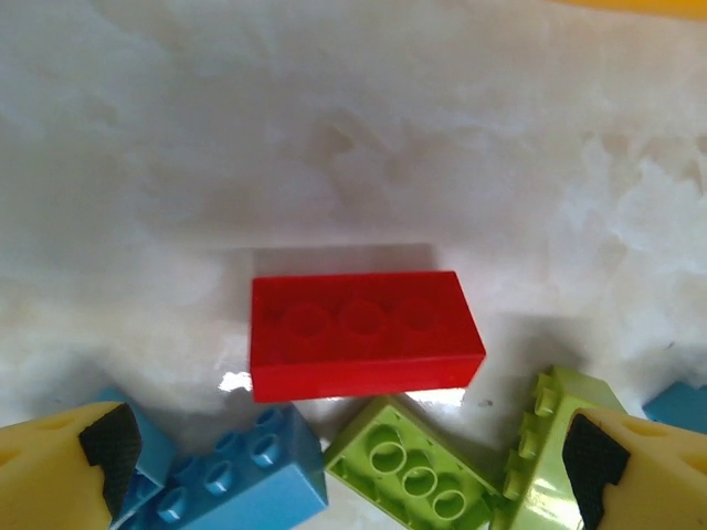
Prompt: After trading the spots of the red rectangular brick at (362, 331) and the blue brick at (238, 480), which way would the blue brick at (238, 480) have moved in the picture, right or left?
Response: Right

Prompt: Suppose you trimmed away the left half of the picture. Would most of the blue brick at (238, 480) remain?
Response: No

